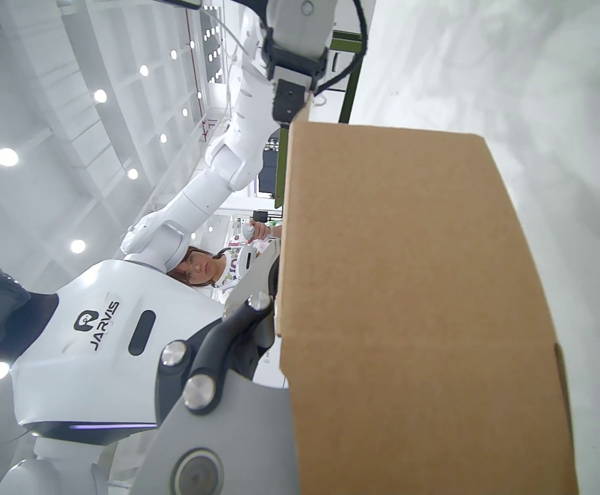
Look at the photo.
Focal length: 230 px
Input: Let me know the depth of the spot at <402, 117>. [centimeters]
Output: Roughly 33.7 centimeters
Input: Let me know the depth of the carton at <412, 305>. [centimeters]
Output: Roughly 5.9 centimeters
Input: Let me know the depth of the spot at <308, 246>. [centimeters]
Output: Roughly 6.5 centimeters
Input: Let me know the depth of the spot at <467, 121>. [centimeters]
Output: Roughly 21.4 centimeters
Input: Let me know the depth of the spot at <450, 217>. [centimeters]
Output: Roughly 7.3 centimeters
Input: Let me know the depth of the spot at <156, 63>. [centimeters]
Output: Roughly 492.0 centimeters
